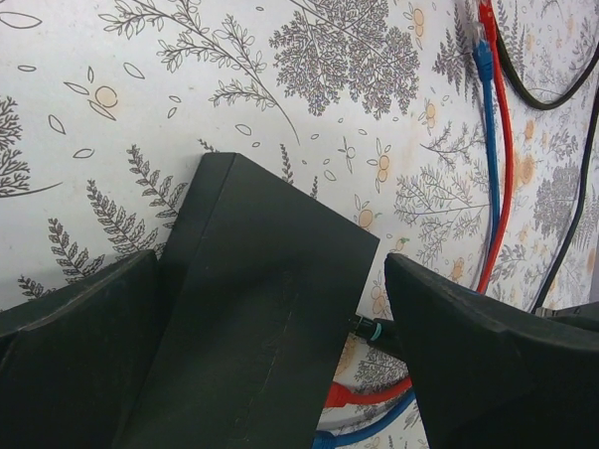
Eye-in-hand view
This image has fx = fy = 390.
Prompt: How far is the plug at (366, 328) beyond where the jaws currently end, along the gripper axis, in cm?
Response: 1 centimetre from the fingertips.

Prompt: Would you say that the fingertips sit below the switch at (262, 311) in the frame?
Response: No.

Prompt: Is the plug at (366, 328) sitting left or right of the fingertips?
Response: I'd say right.

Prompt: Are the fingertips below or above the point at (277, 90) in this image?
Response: The fingertips appear below the point at (277, 90) in the image.

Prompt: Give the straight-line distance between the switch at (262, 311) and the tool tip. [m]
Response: It measures 0.02 metres.

